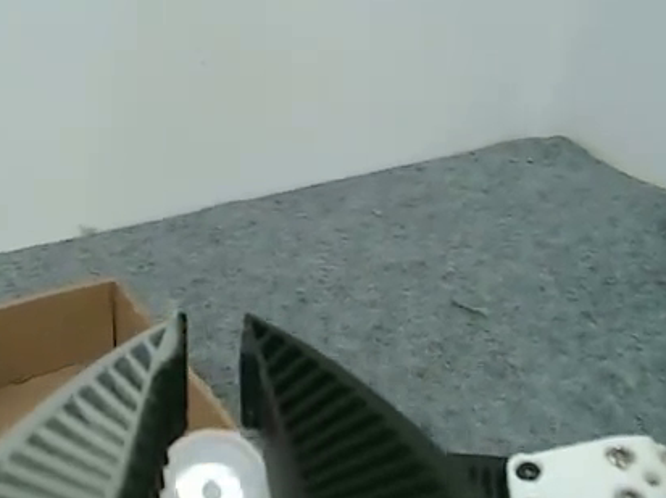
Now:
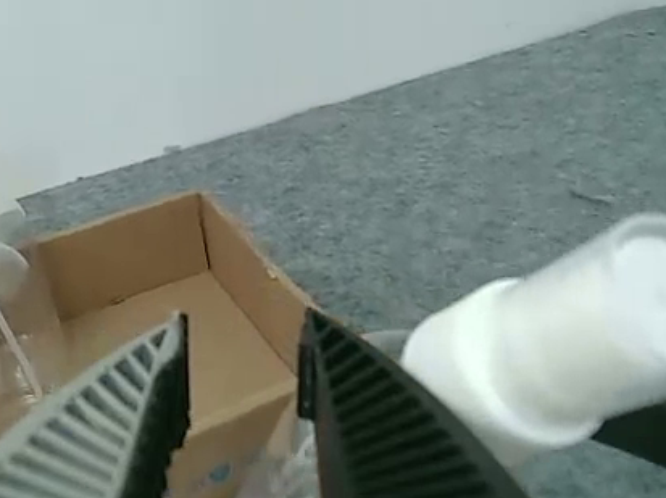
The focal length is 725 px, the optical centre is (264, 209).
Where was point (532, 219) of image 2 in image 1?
[416, 325]
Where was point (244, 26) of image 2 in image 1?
[168, 123]
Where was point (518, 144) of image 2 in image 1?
[409, 253]
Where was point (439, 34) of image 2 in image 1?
[346, 145]
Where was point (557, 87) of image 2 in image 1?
[446, 204]
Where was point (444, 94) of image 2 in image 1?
[347, 200]
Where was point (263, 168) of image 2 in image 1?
[175, 257]
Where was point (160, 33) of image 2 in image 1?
[87, 122]
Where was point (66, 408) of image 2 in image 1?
on the gripper
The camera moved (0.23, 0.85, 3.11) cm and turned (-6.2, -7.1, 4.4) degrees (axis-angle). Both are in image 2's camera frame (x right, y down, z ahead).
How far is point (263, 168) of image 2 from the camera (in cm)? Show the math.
Same point in image 1: (175, 257)
Lens distortion: small
Corrected for the turn = (175, 257) rotated by (6.2, 7.1, -4.4) degrees = (266, 182)
Disparity in y = 182 - 168 = 14 px
Pixels from centre = 182 - 209 = -27 px
Depth = (focal length · move down - pixels from centre · move ahead) / disparity = (725 · 0.85 - (-27) · 3.11) / 14 = (616.25 - (-83.97)) / 14 = 700.22 / 14 = 50.0 cm
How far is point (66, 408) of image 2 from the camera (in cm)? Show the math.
Same point in image 1: it moves with the camera, so can't triangulate
Estimated depth ≈ 9.4 cm
